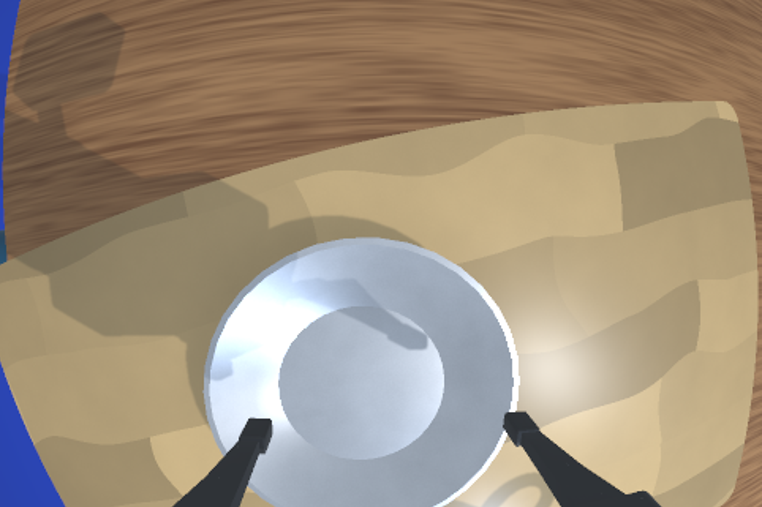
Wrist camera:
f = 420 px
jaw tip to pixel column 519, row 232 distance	5 inches
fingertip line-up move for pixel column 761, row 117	Right by 12 inches; up by 7 inches
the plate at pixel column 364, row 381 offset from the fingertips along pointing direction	2 inches
